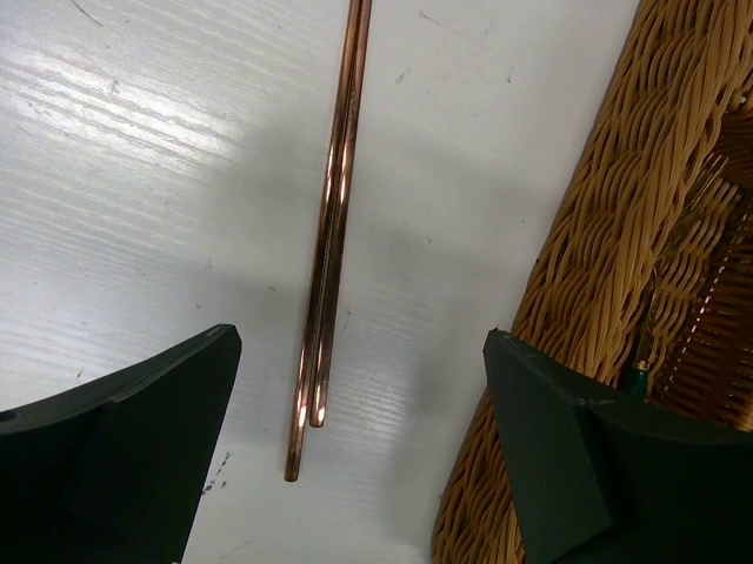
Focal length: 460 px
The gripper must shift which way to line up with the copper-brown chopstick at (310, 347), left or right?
left
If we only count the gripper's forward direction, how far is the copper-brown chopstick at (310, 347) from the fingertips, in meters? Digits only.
0.027
